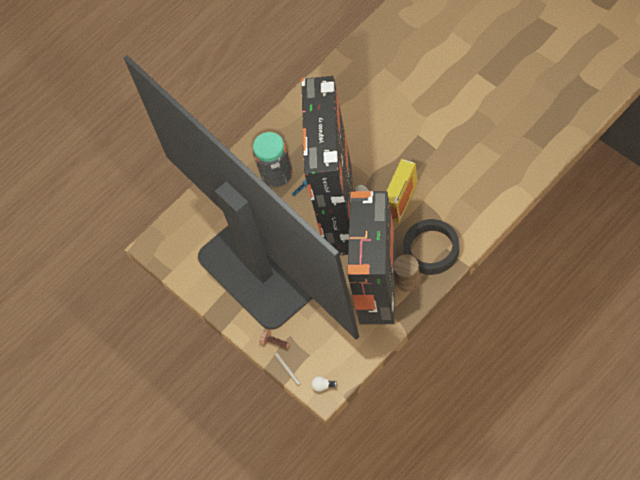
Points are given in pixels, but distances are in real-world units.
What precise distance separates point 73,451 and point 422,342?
2.706 feet

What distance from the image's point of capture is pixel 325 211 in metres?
2.265

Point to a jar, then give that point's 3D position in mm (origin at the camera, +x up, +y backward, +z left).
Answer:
(272, 159), at (144, -2406, 85)

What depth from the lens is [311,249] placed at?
6.720 feet

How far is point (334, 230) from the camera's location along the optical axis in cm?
232.6

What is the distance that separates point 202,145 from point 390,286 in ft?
1.312

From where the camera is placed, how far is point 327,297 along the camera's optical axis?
7.178 feet

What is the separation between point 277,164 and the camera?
2.421m

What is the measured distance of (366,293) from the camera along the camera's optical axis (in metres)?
2.229

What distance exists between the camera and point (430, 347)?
119.29 inches

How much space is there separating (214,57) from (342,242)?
1.246m

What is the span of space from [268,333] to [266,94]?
1.190m

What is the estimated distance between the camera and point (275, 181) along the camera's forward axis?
2469 millimetres

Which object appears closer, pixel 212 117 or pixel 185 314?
pixel 185 314

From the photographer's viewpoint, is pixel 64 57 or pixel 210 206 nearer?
pixel 210 206

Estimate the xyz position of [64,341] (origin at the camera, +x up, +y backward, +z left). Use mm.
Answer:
(-239, -3150, 600)

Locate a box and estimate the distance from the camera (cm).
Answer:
(327,160), 215.6 cm

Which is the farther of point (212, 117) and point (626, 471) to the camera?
point (212, 117)

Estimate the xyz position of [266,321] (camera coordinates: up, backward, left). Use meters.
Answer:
(-0.143, -2.360, 0.094)
